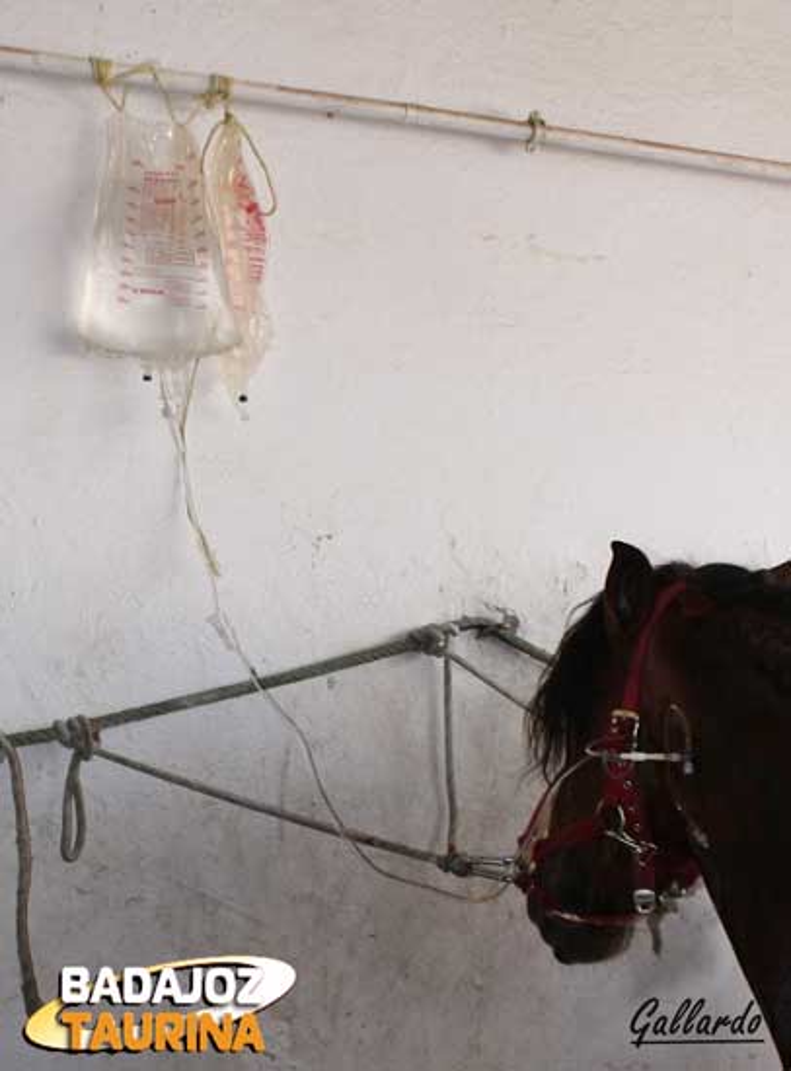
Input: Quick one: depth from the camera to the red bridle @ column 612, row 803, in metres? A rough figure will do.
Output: 2.42 metres.
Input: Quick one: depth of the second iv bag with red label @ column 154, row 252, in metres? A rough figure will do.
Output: 2.86 metres.
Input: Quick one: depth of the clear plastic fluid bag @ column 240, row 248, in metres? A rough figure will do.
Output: 2.93 metres.
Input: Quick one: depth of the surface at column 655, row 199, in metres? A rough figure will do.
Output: 3.24 metres.
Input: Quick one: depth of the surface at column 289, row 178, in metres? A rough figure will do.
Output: 3.00 metres.
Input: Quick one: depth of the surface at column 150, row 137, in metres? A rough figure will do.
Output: 2.89 metres.
